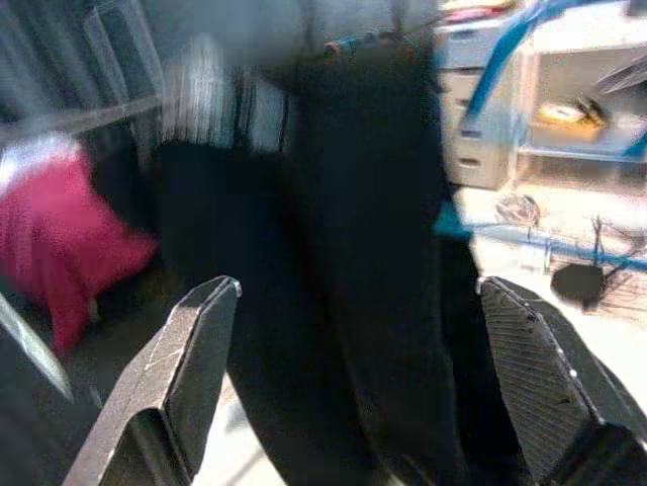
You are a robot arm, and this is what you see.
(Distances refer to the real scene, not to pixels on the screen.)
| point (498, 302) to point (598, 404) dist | 35 millimeters. |
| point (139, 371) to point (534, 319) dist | 78 millimeters. |
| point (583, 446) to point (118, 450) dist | 74 millimeters. |
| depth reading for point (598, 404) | 67 millimeters. |
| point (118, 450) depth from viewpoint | 62 millimeters. |
